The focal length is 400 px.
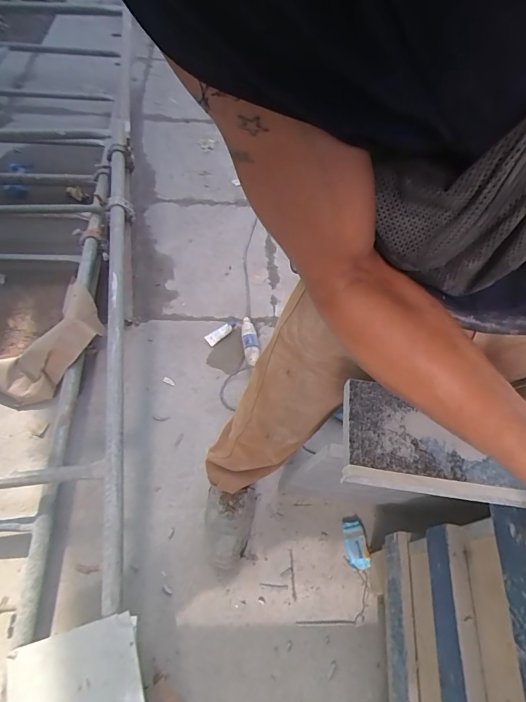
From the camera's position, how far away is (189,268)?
1384mm

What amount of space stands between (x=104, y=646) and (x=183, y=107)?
1936mm

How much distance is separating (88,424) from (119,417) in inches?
6.64

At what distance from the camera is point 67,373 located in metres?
1.103

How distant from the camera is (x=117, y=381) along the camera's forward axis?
1.018 meters

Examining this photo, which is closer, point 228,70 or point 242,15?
point 242,15

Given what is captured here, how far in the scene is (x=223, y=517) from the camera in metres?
0.967

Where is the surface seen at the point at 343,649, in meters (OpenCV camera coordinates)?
(0.179, 0.667, 0.891)

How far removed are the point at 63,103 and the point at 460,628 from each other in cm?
203.9

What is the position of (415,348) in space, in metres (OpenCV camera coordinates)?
(0.115, -0.002, 0.299)

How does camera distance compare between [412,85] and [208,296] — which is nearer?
[412,85]

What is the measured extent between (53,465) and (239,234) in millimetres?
965

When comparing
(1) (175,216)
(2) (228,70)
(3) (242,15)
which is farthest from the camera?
(1) (175,216)

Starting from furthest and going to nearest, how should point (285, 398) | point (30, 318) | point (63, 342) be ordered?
point (30, 318) > point (63, 342) > point (285, 398)

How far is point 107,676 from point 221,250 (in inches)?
47.12

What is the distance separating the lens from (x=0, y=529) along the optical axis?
930mm

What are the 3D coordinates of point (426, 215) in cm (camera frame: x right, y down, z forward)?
(11.7, -9.7, 28.6)

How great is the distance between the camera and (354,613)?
0.929 m

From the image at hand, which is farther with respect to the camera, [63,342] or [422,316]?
[63,342]

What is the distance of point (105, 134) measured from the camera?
128.3cm

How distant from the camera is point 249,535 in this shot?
997 mm

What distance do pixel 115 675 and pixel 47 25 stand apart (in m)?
2.339

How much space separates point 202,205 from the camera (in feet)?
4.904
